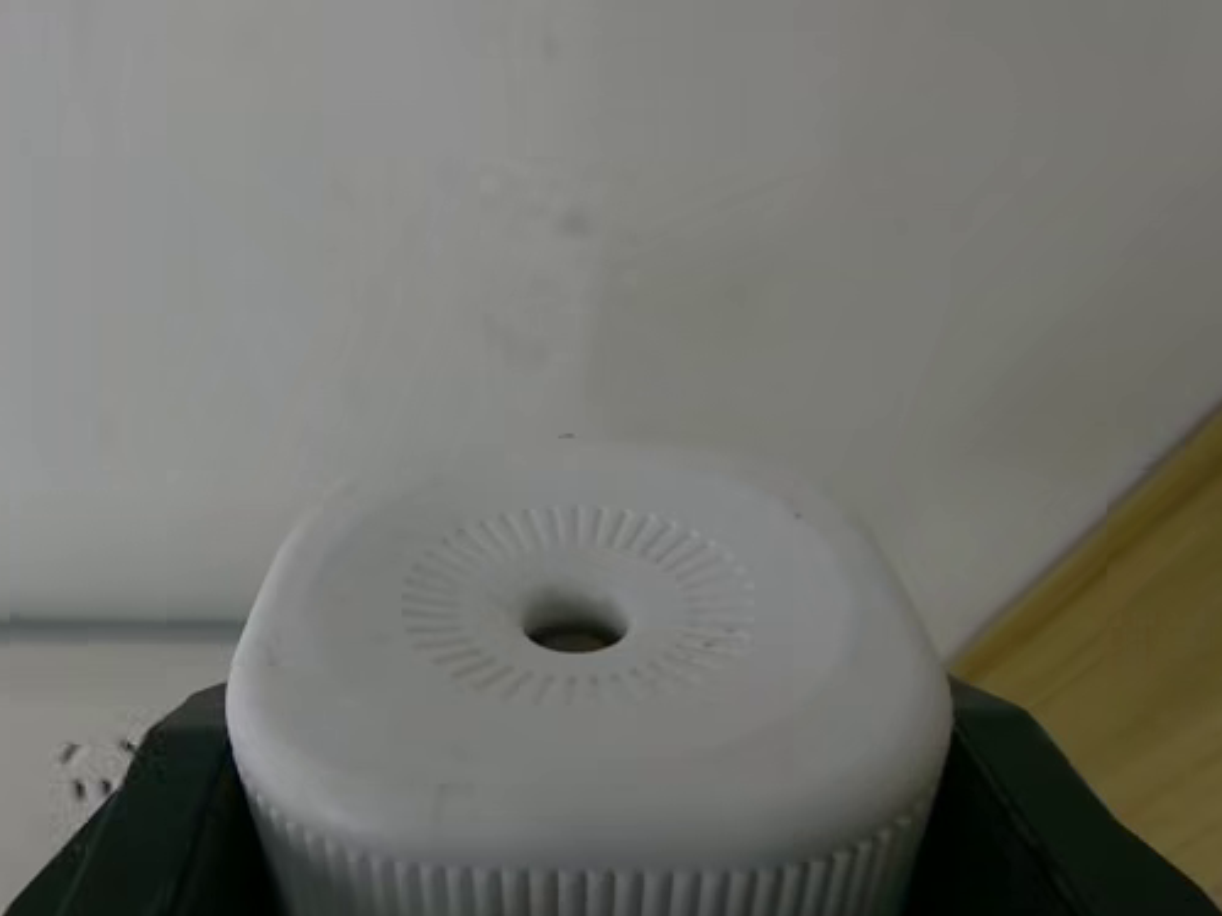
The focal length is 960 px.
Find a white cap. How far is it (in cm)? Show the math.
Location: (591, 711)
Opposite edges: (251, 797), (929, 797)
Apparent size = 929 − 251 = 678 px
Real size ≈ 4.8 cm
Depth = focal length × real size / apparent size = 960 × 4.8 / 678 = 6.8 cm
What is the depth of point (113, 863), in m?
0.064
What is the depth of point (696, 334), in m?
0.211
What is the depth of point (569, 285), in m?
0.199
